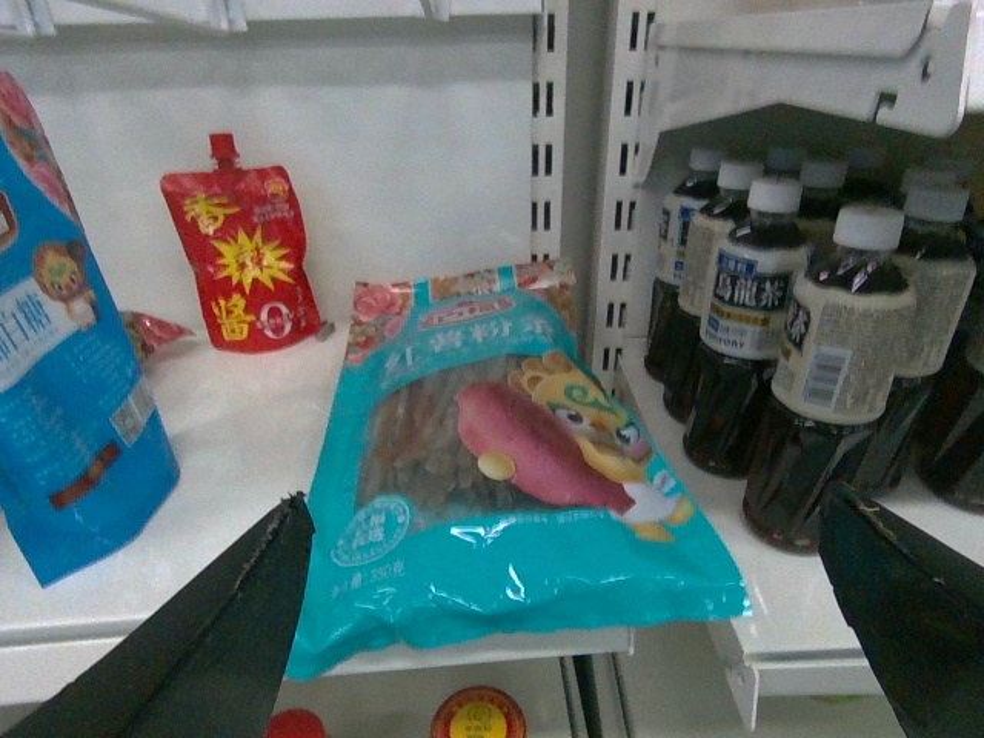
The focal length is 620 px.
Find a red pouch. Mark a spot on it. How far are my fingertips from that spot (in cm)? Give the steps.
Where the fingertips would meet: pixel (560, 524), depth ≈ 10.0 cm
Red pouch: pixel (248, 248), depth ≈ 49.7 cm
Ahead = object depth − fingertip depth = 49.7 − 10.0 = 39.7 cm
Right of the fingertips ≈ -21.7 cm
Down from the fingertips ≈ -13.3 cm
Total distance = √(ahead² + right² + down²) = √(39.7² + (-21.7)² + (-13.3)²) = 47.2 cm
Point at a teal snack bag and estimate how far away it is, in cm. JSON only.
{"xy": [515, 463], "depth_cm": 31.7}
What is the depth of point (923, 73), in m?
0.187
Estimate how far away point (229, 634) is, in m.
0.073
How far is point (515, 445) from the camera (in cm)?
32.8
